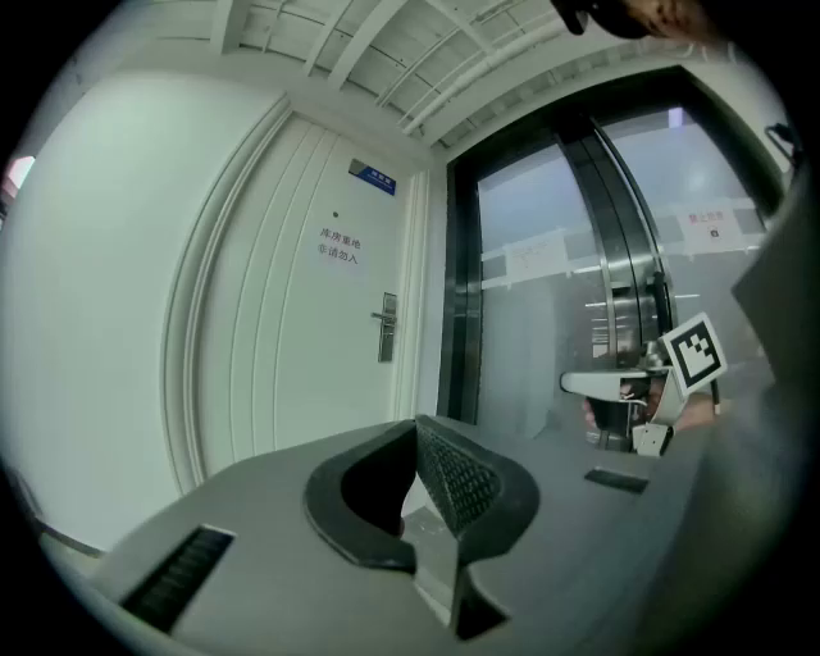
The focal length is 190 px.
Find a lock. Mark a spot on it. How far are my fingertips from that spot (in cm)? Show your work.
Where the fingertips would meet: pixel (427, 413), depth ≈ 11.0 cm
Lock: pixel (386, 327), depth ≈ 93.8 cm
Forward = object depth − fingertip depth = 93.8 − 11.0 = 82.8 cm
Right of the fingertips ≈ -14.3 cm
Down from the fingertips ≈ -4.2 cm
Distance = √(forward² + right² + down²) = √(82.8² + (-14.3)² + (-4.2)²) = 84.1 cm
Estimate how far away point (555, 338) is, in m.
0.806
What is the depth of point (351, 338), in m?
0.819
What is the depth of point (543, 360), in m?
0.832
